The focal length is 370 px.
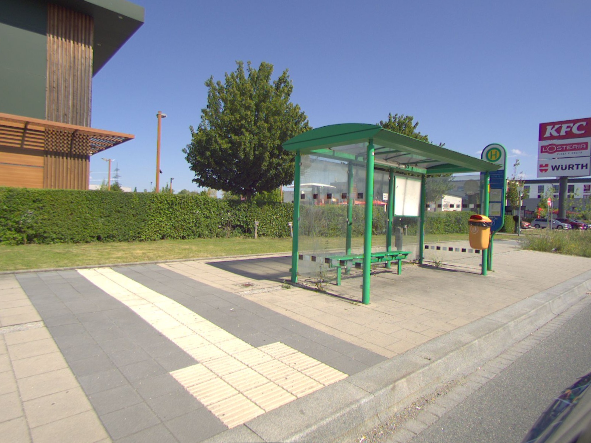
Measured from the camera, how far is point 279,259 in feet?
28.8

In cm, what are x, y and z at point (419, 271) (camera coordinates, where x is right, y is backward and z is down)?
(268, -820, 105)

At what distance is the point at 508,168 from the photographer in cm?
889

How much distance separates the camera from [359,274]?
7.41 m

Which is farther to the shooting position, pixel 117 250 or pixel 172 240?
pixel 172 240

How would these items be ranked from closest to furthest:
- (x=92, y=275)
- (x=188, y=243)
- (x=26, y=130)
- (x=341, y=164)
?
1. (x=92, y=275)
2. (x=341, y=164)
3. (x=188, y=243)
4. (x=26, y=130)

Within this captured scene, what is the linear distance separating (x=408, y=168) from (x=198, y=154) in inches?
297

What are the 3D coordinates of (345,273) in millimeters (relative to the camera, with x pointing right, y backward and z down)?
(980, -7415, 1003)

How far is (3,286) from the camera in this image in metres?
4.93

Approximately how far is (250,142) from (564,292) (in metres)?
8.99

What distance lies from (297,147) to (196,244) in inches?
209

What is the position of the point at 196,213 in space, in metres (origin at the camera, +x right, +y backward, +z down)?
(-3.31, -12.02, -0.26)

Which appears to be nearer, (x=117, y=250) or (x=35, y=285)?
(x=35, y=285)

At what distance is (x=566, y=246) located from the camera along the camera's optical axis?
14606 millimetres

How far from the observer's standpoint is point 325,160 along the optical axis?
21.7 feet

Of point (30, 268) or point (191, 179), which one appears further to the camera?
point (191, 179)

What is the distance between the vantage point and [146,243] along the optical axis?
32.8 feet

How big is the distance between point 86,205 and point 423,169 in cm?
887

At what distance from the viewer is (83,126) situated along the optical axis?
1396 cm

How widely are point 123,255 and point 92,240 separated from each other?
2628 millimetres

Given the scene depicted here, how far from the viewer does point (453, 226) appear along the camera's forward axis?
81.6 ft

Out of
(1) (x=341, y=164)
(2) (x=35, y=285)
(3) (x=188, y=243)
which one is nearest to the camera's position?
(2) (x=35, y=285)

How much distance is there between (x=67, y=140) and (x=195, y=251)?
9499 mm
